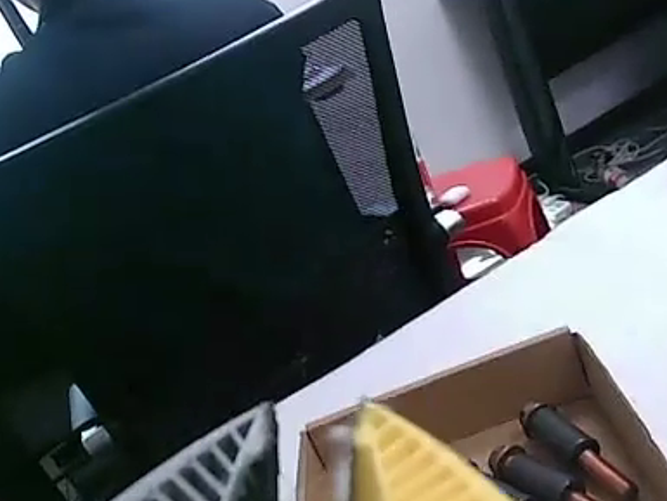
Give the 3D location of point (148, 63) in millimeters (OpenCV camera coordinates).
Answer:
(-175, -177, 742)

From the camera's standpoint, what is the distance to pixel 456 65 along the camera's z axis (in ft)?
7.439

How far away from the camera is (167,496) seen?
0.097m

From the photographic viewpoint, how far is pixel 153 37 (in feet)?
2.453

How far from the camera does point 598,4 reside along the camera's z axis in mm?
2145

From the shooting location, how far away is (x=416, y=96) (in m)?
2.273

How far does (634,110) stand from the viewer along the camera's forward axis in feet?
7.682

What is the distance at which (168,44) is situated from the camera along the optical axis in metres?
0.747

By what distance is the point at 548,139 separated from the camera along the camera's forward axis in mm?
2225

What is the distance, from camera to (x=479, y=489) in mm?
95
